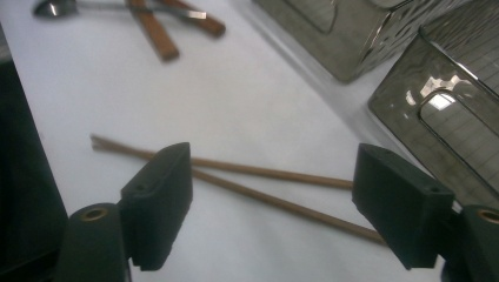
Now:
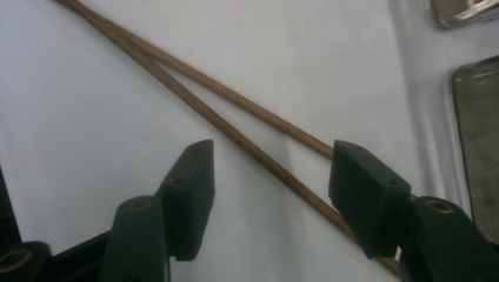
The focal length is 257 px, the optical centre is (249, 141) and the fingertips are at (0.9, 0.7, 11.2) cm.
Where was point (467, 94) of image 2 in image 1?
[384, 112]
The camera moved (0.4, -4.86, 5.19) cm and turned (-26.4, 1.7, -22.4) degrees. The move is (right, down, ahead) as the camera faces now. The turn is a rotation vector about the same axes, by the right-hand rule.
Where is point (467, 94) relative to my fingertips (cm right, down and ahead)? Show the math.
In image 1: (384, 112)
Lens distortion: small
Corrected for the turn = (384, 112) rotated by (26.4, -1.7, 22.4) degrees = (415, 44)
Disparity in x = 415 - 467 = -52 px
Pixels from centre = 415 - 249 = 166 px
Depth = (focal length * move right - pixels from centre * move ahead) / disparity = (257 * 0.4 - 166 * 5.19) / (-52) = (102.8 - 861.54) / (-52) = -758.74 / (-52) = 14.6 cm
Right of the camera: about 12.6 cm
Down from the camera: about -2.7 cm
From the fingertips = (right, down, depth) - fingertips = (12.6, -2.7, 14.6) - (0.9, 0.7, 11.2) = (11.7, -3.4, 3.4) cm
Between the fingers? no
